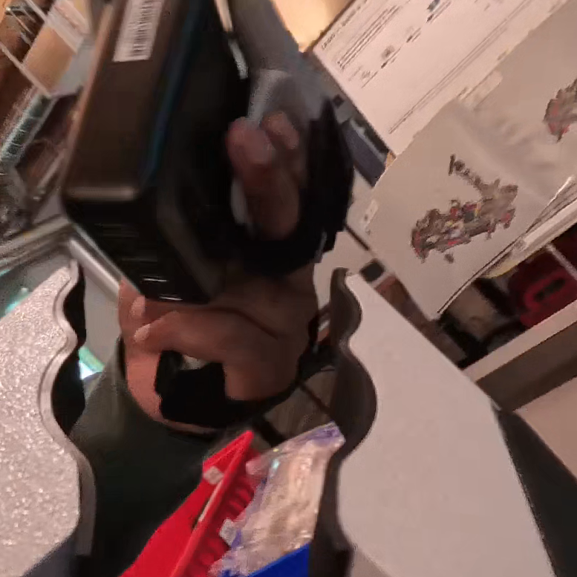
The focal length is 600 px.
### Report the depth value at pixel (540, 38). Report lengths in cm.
78.4 cm.

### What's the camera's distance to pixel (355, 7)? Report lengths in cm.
93.7 cm.

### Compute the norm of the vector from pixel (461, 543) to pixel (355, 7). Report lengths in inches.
38.4 in.

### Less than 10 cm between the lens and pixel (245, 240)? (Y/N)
N.

